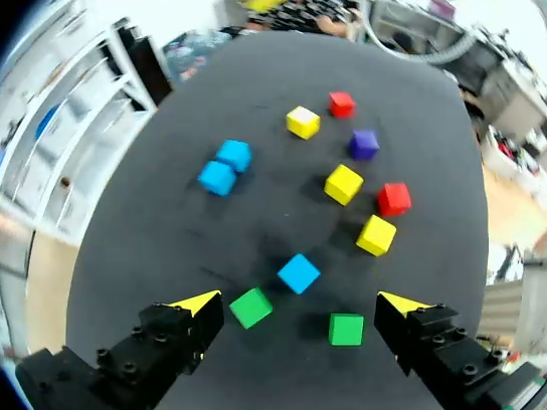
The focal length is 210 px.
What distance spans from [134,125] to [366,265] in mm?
1695

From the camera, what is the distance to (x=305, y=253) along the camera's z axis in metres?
0.23

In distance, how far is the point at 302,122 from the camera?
275 mm

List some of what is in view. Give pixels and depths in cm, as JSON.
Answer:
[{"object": "blue cube", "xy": [299, 271], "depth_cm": 19.6}]

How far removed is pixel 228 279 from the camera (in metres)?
0.23

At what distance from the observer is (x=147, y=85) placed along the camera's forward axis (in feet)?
4.19

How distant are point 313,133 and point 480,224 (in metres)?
0.30

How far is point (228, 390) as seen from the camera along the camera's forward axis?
0.17 metres

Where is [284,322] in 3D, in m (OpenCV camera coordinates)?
(0.009, 0.126, 0.203)

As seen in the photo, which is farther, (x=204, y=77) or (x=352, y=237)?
(x=204, y=77)

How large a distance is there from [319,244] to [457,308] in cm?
21.1

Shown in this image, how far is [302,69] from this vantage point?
388 mm

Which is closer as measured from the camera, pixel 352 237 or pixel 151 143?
pixel 352 237

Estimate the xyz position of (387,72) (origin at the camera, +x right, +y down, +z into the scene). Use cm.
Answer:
(25.3, -31.7, 37.1)

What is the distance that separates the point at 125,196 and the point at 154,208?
0.279ft

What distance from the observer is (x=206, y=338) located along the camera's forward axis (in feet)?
0.28

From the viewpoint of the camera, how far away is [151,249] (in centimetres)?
25.7

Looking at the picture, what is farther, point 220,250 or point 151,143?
point 151,143
